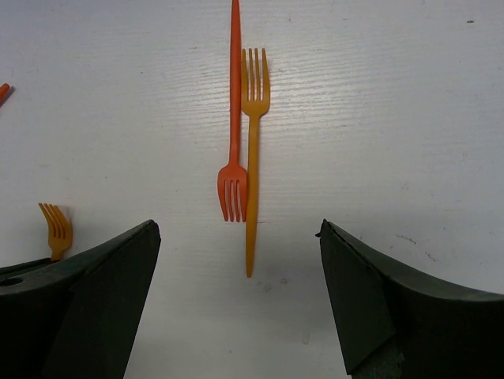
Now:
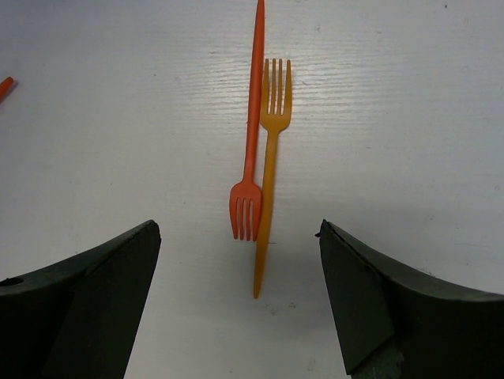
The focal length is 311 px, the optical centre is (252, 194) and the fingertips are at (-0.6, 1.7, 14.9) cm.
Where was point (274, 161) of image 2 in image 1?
[257, 145]
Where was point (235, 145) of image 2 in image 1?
[220, 133]
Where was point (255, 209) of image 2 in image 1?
[242, 190]
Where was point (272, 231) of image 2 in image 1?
[259, 211]
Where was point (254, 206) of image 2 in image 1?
[241, 188]
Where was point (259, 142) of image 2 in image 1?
[242, 128]
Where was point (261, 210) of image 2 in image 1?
[248, 191]
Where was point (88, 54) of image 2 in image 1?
[79, 57]
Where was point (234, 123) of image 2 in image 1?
[217, 111]
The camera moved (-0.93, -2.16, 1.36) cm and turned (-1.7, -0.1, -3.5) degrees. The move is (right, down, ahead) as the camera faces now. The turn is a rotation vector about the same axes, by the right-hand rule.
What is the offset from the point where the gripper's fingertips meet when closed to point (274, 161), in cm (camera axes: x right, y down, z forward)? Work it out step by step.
Match in image 1: (257, 145)
Lens distortion: small
Without the rotation = (257, 145) rotated by (1.7, 0.1, 3.5) degrees = (261, 136)
Disparity in y = 136 - 161 = -25 px
Pixels from centre = 136 - 194 = -58 px
Depth = (focal length · move down - pixels from centre · move ahead) / disparity = (311 · (-2.16) - (-58) · 1.36) / (-25) = (-671.76 - (-78.88)) / (-25) = -592.88 / (-25) = 23.7 cm
Right of the camera = (x - centre x) · depth / focal length = (274 - 252) · 23.7 / 311 = 1.7 cm
Down from the camera = (y - centre y) · depth / focal length = (161 - 194) · 23.7 / 311 = -2.5 cm
From the fingertips = (right, down, depth) - fingertips = (1.7, -2.5, 23.7) - (-0.6, 1.7, 14.9) = (2.3, -4.2, 8.8) cm
If I closed now, would that point be between the fingertips? no
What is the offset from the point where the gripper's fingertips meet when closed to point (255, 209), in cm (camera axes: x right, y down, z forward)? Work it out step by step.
Match in image 1: (242, 190)
Lens distortion: small
Without the rotation = (242, 190) rotated by (1.7, 0.1, 3.5) degrees = (243, 180)
Disparity in y = 180 - 209 = -29 px
Pixels from centre = 180 - 194 = -14 px
Depth = (focal length · move down - pixels from centre · move ahead) / disparity = (311 · (-2.16) - (-14) · 1.36) / (-29) = (-671.76 - (-19.04)) / (-29) = -652.72 / (-29) = 22.5 cm
Right of the camera = (x - centre x) · depth / focal length = (255 - 252) · 22.5 / 311 = 0.2 cm
Down from the camera = (y - centre y) · depth / focal length = (209 - 194) · 22.5 / 311 = 1.1 cm
From the fingertips = (right, down, depth) - fingertips = (0.2, 1.1, 22.5) - (-0.6, 1.7, 14.9) = (0.8, -0.6, 7.6) cm
If I closed now, would that point be between the fingertips? no
